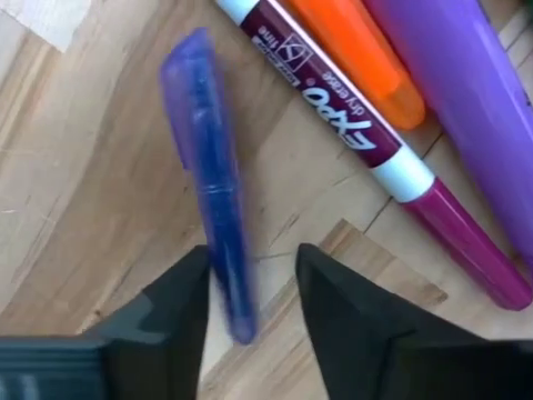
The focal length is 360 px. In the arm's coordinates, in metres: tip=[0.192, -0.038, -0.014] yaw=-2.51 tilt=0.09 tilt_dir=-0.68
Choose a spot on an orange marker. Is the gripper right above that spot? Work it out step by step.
Orange marker: pixel (339, 22)
Going straight down, the gripper lands at: (260, 267)
Gap right in the picture: about 0.014 m
Gap up in the picture: about 0.064 m
Picture right, in the arm's axes = (cos(yaw), sin(yaw)) = (cos(-2.51), sin(-2.51)) = (-0.807, -0.590)
Picture up, in the arm's axes = (-sin(yaw), cos(yaw)) = (0.590, -0.807)
Move = gap right * picture right + gap up * picture up = 0.014 * (-0.807, -0.590) + 0.064 * (0.590, -0.807) = (0.026, -0.060) m
Target = tip + move = (0.192, -0.038) + (0.026, -0.060) = (0.218, -0.098) m
Distance to move = sqrt(0.026^2 + (-0.060)^2) = 0.065 m
Lined up (within 0.02 m)? 0.065 >= 0.02, so no
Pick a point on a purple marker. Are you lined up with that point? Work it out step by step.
Purple marker: pixel (440, 31)
Going straight down, the gripper lands at: (260, 267)
Gap right in the picture: about 0.034 m
Gap up in the picture: about 0.062 m
Picture right, in the arm's axes = (cos(yaw), sin(yaw)) = (cos(-2.51), sin(-2.51)) = (-0.807, -0.590)
Picture up, in the arm's axes = (-sin(yaw), cos(yaw)) = (0.590, -0.807)
Move = gap right * picture right + gap up * picture up = 0.034 * (-0.807, -0.590) + 0.062 * (0.590, -0.807) = (0.009, -0.070) m
Target = tip + move = (0.192, -0.038) + (0.009, -0.070) = (0.201, -0.108) m
Distance to move = sqrt(0.009^2 + (-0.070)^2) = 0.071 m
Lined up (within 0.02 m)? 0.071 >= 0.02, so no
